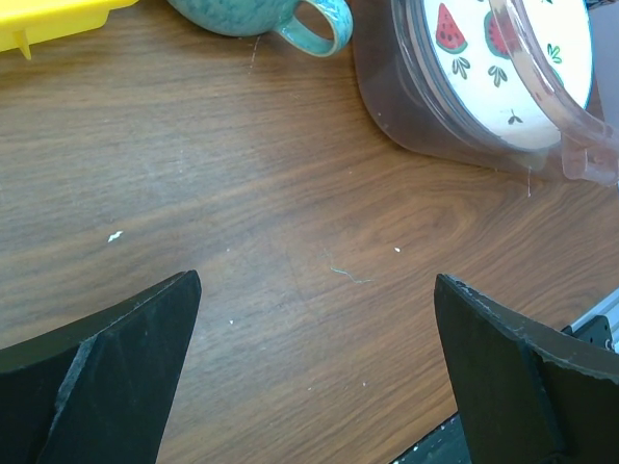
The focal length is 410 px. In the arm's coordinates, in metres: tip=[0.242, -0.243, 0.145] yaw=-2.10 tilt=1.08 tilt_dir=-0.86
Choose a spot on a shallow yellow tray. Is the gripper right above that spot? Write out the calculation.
Shallow yellow tray: at (47, 1)
Where the gripper would land: (213, 281)
Gap right in the picture ≈ -0.094 m
Gap up in the picture ≈ 0.118 m
Picture right, in the arm's axes = (cos(yaw), sin(yaw)) = (cos(-2.10), sin(-2.10)) = (-0.505, -0.863)
Picture up, in the arm's axes = (-sin(yaw), cos(yaw)) = (0.863, -0.505)
Move = gap right * picture right + gap up * picture up = -0.094 * (-0.505, -0.863) + 0.118 * (0.863, -0.505) = (0.149, 0.022) m
Goal = tip + move = (0.242, -0.243) + (0.149, 0.022) = (0.391, -0.221) m
Distance to move = sqrt(0.149^2 + 0.022^2) = 0.151 m
Lined up (within 0.02 m)? 0.151 >= 0.02, so no
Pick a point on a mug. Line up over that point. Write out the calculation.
Mug: at (232, 0)
Where the gripper would land: (213, 281)
Gap right in the picture ≈ -0.015 m (measured parallel to the ground, though from here the point appears right of the landing spot)
Gap up in the picture ≈ 0.154 m
Picture right, in the arm's axes = (cos(yaw), sin(yaw)) = (cos(-2.10), sin(-2.10)) = (-0.505, -0.863)
Picture up, in the arm's axes = (-sin(yaw), cos(yaw)) = (0.863, -0.505)
Move = gap right * picture right + gap up * picture up = -0.015 * (-0.505, -0.863) + 0.154 * (0.863, -0.505) = (0.140, -0.065) m
Goal = tip + move = (0.242, -0.243) + (0.140, -0.065) = (0.382, -0.308) m
Distance to move = sqrt(0.140^2 + (-0.065)^2) = 0.154 m
Lined up before the move (within 0.02 m)? 0.154 >= 0.02, so no
